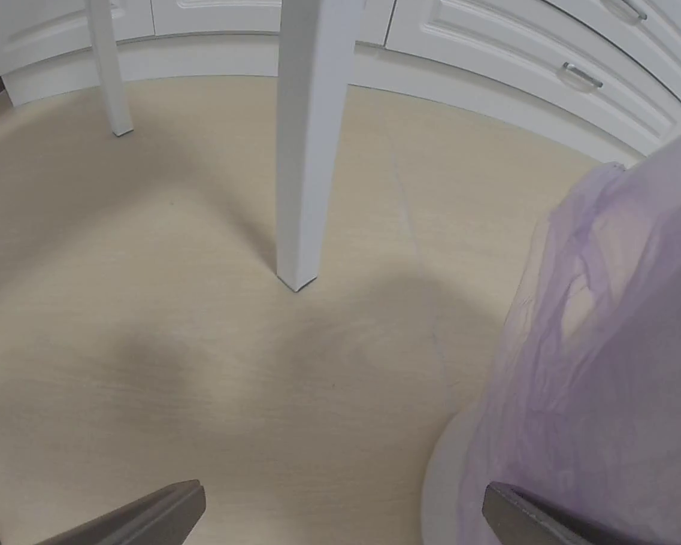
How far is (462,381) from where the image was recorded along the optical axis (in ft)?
0.756

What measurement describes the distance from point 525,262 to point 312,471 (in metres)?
0.321

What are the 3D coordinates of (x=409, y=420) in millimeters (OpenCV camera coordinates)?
(50, 105, 203)

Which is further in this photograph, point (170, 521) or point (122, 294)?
point (122, 294)

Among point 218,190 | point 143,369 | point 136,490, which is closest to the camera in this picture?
point 136,490

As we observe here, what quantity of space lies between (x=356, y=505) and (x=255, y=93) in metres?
0.585

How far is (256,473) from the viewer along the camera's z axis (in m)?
0.165

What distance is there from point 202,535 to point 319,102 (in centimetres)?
24.8

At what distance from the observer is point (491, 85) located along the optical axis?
0.560 m

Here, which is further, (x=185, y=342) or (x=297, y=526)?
(x=185, y=342)

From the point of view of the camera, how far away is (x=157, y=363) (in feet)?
0.655

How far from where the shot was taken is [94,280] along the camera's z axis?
0.234 meters

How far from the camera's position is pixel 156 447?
6.43 inches

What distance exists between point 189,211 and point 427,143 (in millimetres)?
359

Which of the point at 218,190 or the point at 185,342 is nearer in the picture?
the point at 185,342

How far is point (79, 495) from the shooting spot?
131 millimetres

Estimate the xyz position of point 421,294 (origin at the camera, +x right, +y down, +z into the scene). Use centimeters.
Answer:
(7.4, 1.9, 27.8)

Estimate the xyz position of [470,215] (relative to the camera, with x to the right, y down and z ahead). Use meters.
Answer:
(0.158, -0.074, 0.370)

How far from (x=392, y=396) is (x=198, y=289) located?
17.7cm

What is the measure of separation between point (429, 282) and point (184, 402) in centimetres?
23.2

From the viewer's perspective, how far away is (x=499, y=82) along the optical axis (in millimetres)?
552

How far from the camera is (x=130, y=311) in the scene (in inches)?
8.71

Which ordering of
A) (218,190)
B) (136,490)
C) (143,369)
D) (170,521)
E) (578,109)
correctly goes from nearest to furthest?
(170,521) → (136,490) → (143,369) → (218,190) → (578,109)
